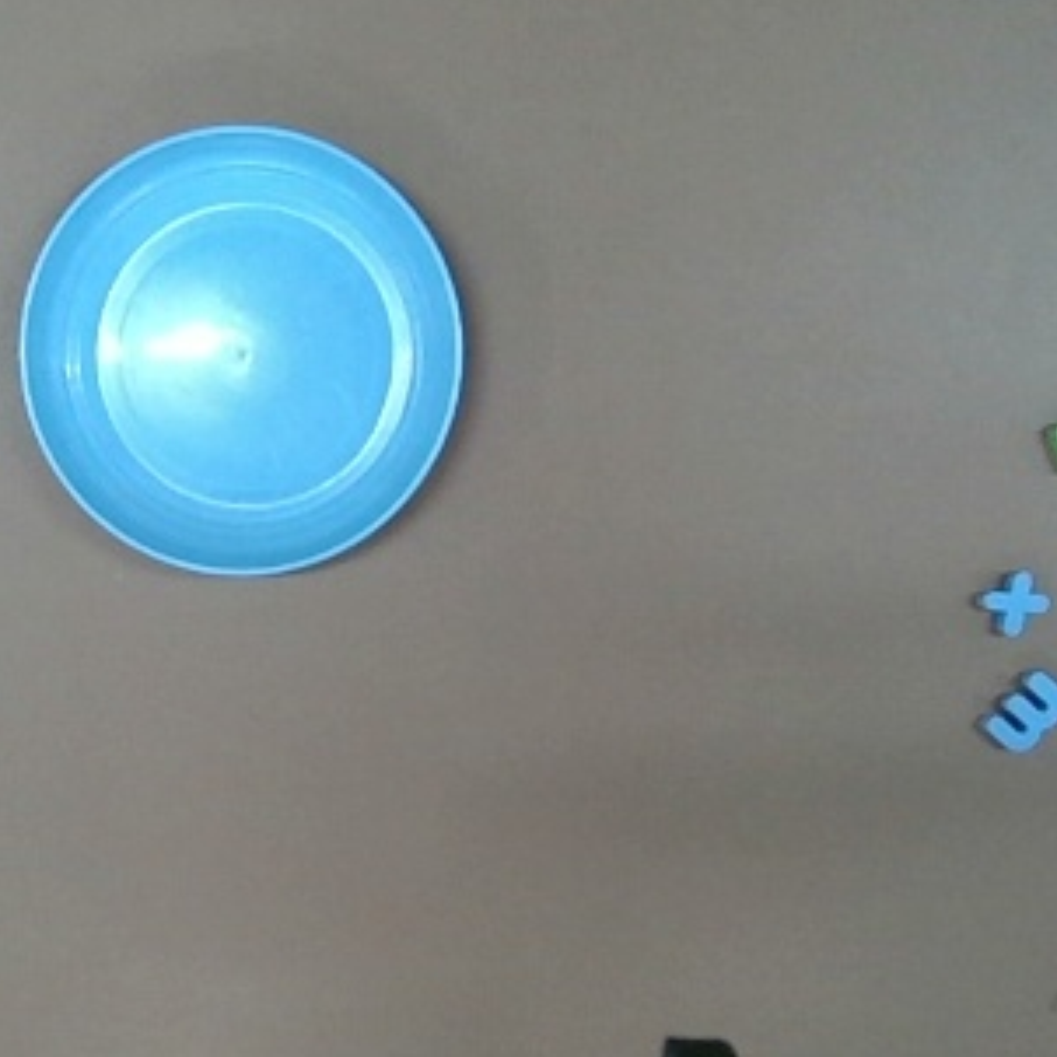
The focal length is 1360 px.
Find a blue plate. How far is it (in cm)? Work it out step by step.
Location: (243, 341)
Opposite edges: (241, 127), (241, 572)
Size in the image = 572 - 127 = 445 px
Real size ≈ 19.7 cm
Depth = focal length · real size / size in the image = 1360 · 19.7 / 445 = 60.2 cm
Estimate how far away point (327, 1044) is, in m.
0.67
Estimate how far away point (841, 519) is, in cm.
63.1
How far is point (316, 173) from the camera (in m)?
0.60
